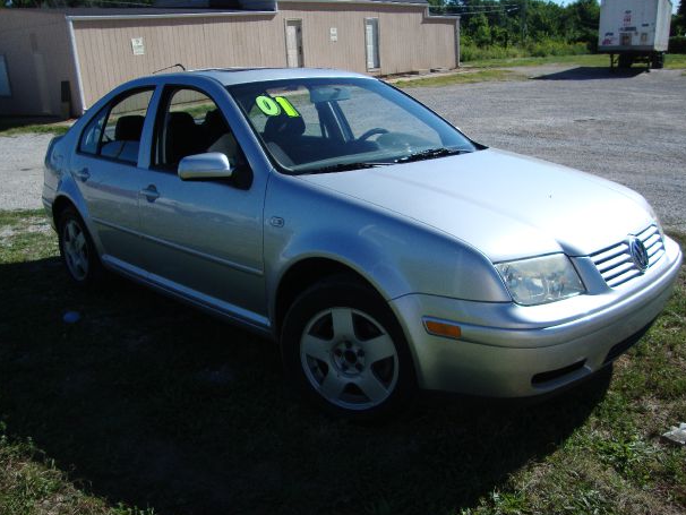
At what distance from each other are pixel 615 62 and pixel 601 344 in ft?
117

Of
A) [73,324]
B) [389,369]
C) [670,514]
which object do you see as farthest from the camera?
[73,324]

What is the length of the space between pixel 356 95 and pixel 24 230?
471 cm

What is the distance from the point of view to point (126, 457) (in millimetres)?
3230

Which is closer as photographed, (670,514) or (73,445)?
(670,514)

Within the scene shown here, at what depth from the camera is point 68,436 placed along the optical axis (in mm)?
3400

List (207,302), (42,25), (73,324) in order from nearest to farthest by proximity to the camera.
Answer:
(207,302) → (73,324) → (42,25)

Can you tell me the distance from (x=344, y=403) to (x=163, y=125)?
2260mm

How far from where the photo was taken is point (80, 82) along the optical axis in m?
20.4

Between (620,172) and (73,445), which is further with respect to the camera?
(620,172)

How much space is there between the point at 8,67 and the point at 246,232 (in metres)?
23.4

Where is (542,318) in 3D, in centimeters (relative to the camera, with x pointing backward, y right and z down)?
(-280, 80, 24)

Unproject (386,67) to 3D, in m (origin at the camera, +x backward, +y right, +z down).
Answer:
(-31.61, 1.98, -8.62)

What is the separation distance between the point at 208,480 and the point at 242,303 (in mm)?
1091

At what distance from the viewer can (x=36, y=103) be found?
22610mm

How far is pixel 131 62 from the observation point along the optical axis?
21.8 metres

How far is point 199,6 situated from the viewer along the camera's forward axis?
97.3 feet

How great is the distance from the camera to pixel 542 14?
257 ft

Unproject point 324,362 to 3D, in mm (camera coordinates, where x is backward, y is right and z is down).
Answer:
(-3463, -93, 522)

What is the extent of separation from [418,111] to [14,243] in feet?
14.8

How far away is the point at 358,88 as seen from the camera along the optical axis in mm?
4647

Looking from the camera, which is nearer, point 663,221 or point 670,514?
point 670,514

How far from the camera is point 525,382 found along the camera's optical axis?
2.87m
